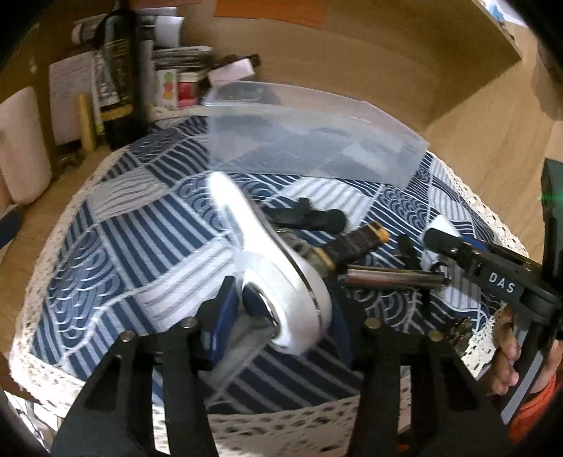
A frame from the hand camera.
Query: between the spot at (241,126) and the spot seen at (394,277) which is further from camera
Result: spot at (241,126)
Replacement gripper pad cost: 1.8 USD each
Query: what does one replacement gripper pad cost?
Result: 1.8 USD
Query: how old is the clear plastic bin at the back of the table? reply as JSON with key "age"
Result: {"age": "can't tell from the photo"}
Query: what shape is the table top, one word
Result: Round
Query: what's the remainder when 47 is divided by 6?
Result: It's 5
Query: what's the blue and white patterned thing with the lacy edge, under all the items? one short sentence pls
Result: It's a tablecloth.
